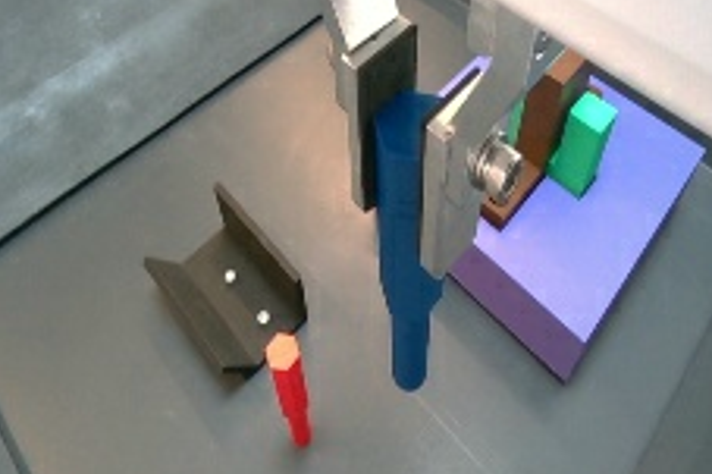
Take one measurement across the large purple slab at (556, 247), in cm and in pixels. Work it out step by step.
Actual size ≈ 23.0 cm
Edge pixels: (508, 328), (639, 109)
Size in the image = √((639 − 508)² + (328 − 109)²) = 255 px
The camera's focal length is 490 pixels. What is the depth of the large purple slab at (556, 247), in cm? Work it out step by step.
Distance from the camera = focal length × actual size / size in the image = 490 × 23.0 / 255 = 44.2 cm
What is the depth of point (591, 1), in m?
0.065
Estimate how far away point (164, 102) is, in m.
0.557
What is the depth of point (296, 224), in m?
0.501
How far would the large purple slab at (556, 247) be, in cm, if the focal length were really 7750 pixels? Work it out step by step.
Distance from the camera = focal length × actual size / size in the image = 7750 × 23.0 / 255 = 699.0 cm
